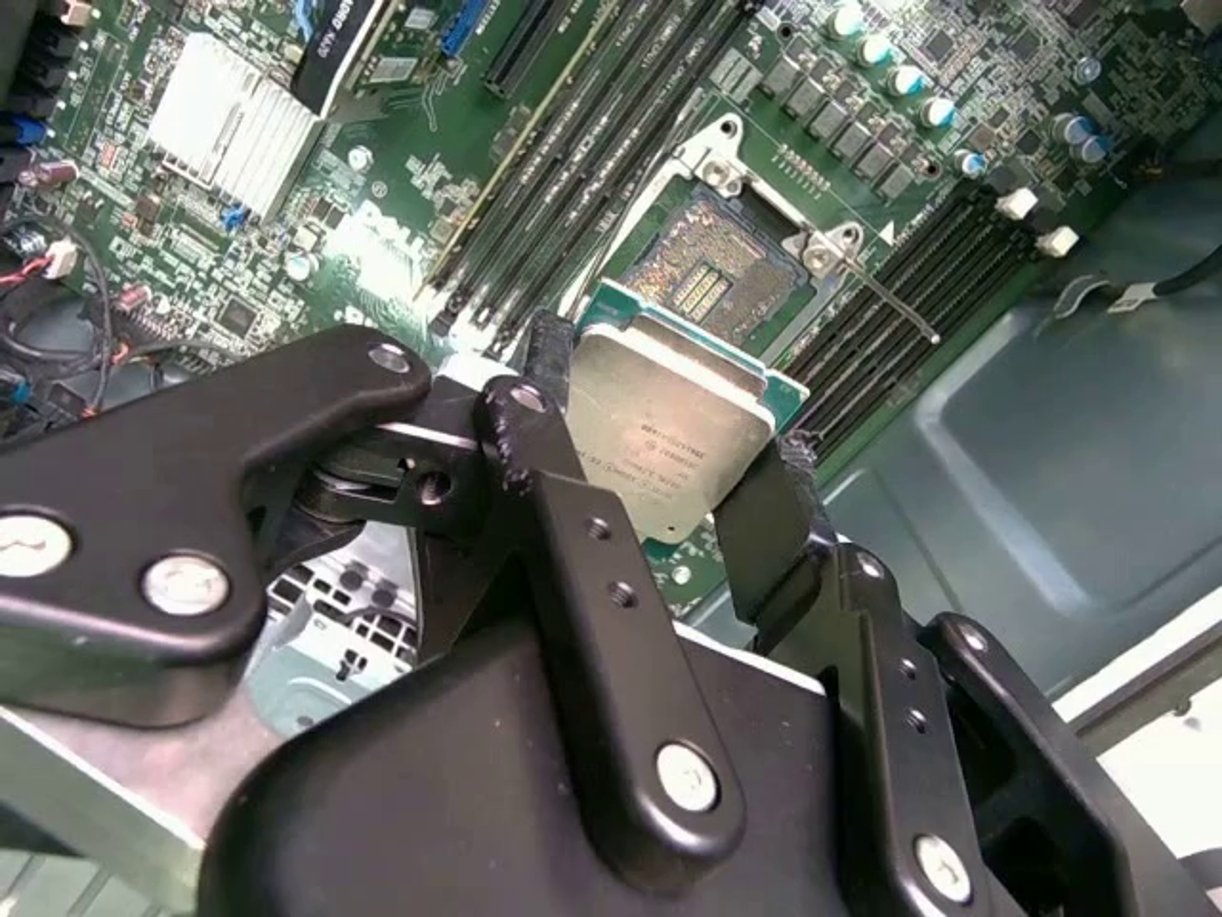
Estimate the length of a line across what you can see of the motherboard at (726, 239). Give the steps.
True span ≈ 34.3 cm
Opposite edges: (90, 239), (1081, 239)
Apparent span = 1081 − 90 = 991 px
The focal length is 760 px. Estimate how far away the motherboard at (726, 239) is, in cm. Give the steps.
Distance = focal length × true span ÷ apparent span = 760 × 34.3 ÷ 991 = 26.3 cm
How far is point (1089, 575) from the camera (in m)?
0.183
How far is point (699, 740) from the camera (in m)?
0.067
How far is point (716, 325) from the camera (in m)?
0.275
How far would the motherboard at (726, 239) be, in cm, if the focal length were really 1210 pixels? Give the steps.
Distance = focal length × true span ÷ apparent span = 1210 × 34.3 ÷ 991 = 41.9 cm
